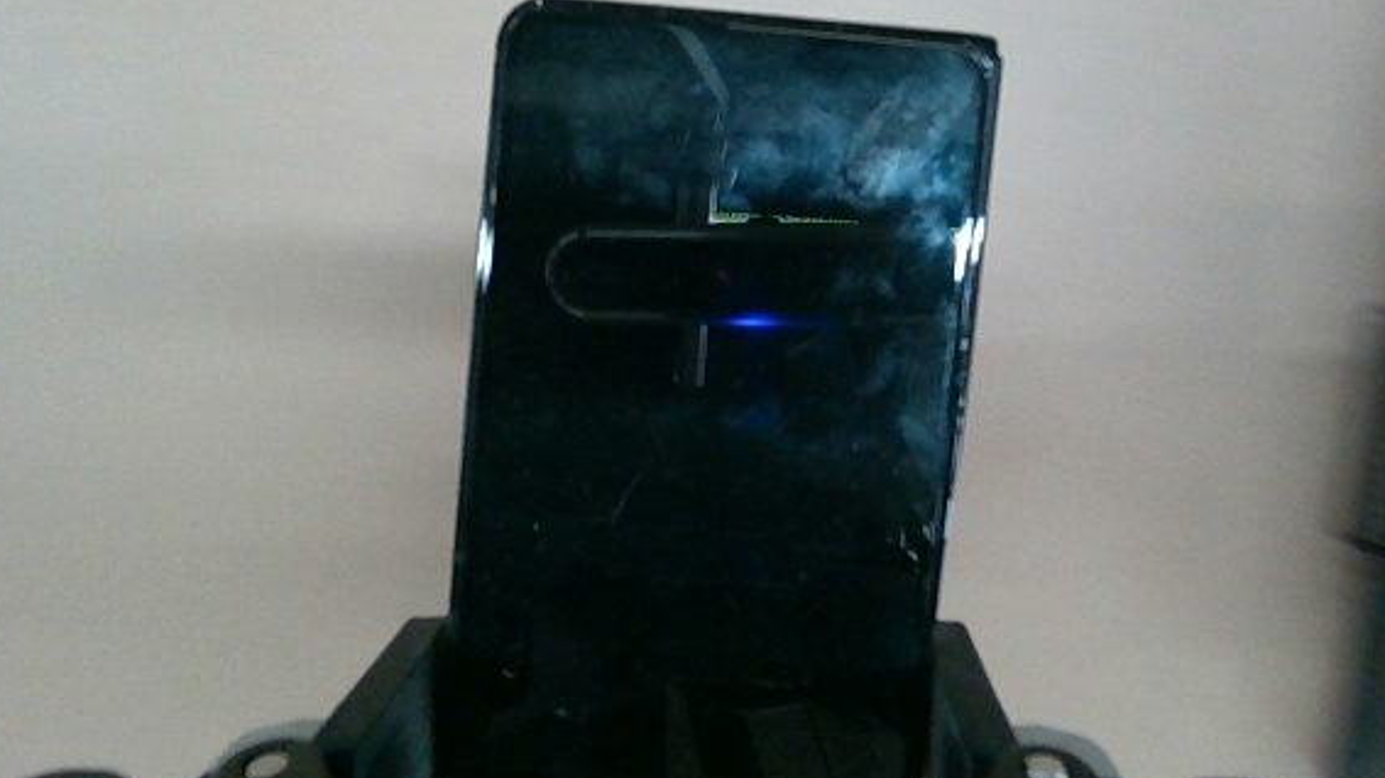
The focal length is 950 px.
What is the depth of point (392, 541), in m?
0.347
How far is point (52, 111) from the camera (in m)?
0.320
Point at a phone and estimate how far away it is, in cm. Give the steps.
Position in the image: (735, 206)
Edges: (466, 436), (949, 479)
Apparent size = sqrt((949 - 466)^2 + (479 - 436)^2) = 485 px
Physical size: about 6.8 cm
Depth = focal length * physical size / apparent size = 950 * 6.8 / 485 = 13.3 cm
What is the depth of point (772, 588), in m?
0.133
